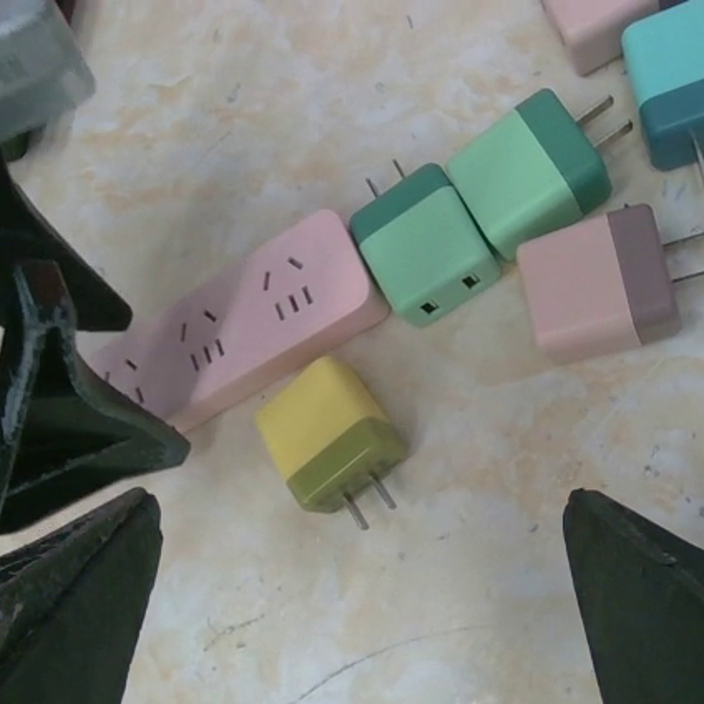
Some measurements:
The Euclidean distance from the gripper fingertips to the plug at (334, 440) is 4 inches.
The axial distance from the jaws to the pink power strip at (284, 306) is 5 inches.
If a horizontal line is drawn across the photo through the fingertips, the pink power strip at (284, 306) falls above it.
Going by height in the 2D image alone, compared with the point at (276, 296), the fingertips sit lower.
